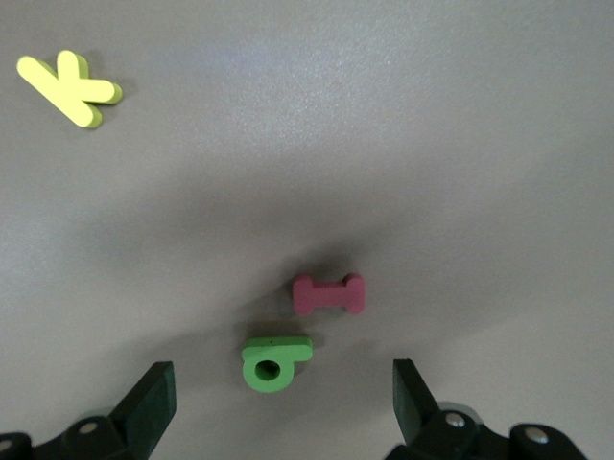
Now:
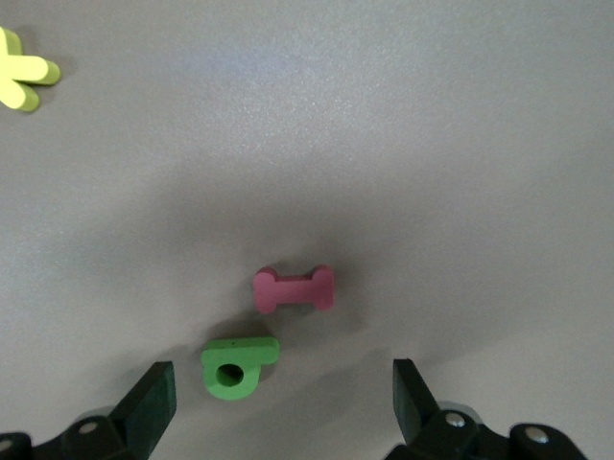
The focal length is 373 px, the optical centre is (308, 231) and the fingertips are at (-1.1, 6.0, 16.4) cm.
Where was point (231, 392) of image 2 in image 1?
[268, 385]
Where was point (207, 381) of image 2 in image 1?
[247, 375]
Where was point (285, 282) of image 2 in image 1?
[321, 288]
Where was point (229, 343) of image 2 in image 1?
[268, 341]
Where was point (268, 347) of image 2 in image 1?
[303, 345]
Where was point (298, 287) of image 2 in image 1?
[333, 293]
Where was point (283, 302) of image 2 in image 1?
[319, 306]
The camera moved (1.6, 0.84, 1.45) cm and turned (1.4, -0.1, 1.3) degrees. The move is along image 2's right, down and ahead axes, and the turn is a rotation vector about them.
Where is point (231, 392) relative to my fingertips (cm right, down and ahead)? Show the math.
In image 1: (268, 385)
Lens distortion: small
With the camera's turn undone = (268, 385) rotated by (-1.4, 0.1, -1.3) degrees = (272, 397)
Disparity in x = 272 − 231 = 41 px
Pixels from centre = 272 − 308 = -36 px
Depth = (focal length × move right − pixels from centre × move ahead) / disparity = (373 × 1.6 − (-36) × 1.45) / 41 = (596.8 − (-52.2)) / 41 = 649 / 41 = 15.8 cm
Right of the camera = (x − centre x) × depth / focal length = (231 − 308) × 15.8 / 373 = -3.3 cm
Down from the camera = (y − centre y) × depth / focal length = (392 − 231) × 15.8 / 373 = 6.8 cm
From the fingertips = (right, down, depth) − fingertips = (-3.3, 6.8, 15.8) − (-1.1, 6.0, 16.4) = (-2.2, 0.8, -0.6) cm
Is that point where the fingertips would close? maybe
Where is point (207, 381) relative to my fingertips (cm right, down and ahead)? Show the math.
In image 1: (247, 375)
Lens distortion: small
With the camera's turn undone = (247, 375) rotated by (-1.4, 0.1, -1.3) degrees = (250, 387)
Disparity in x = 250 − 207 = 43 px
Pixels from centre = 250 − 308 = -58 px
Depth = (focal length × move right − pixels from centre × move ahead) / disparity = (373 × 1.6 − (-58) × 1.45) / 43 = (596.8 − (-84.1)) / 43 = 680.9 / 43 = 15.8 cm
Right of the camera = (x − centre x) × depth / focal length = (207 − 308) × 15.8 / 373 = -4.3 cm
Down from the camera = (y − centre y) × depth / focal length = (381 − 231) × 15.8 / 373 = 6.4 cm
From the fingertips = (right, down, depth) − fingertips = (-4.3, 6.4, 15.8) − (-1.1, 6.0, 16.4) = (-3.2, 0.4, -0.6) cm
Is that point where the fingertips would close? maybe
